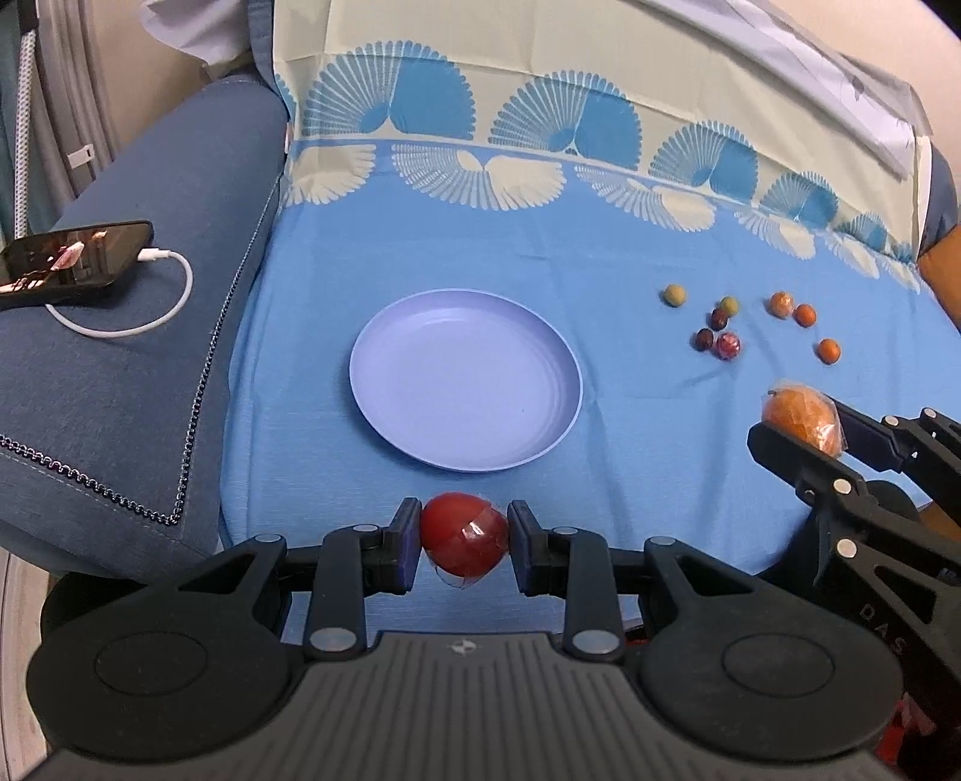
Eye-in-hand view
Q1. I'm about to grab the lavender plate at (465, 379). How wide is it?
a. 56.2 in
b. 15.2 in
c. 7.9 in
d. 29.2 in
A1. c

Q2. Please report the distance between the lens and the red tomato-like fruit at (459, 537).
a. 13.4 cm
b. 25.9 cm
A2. a

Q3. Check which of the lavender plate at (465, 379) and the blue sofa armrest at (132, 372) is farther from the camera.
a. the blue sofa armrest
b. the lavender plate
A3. b

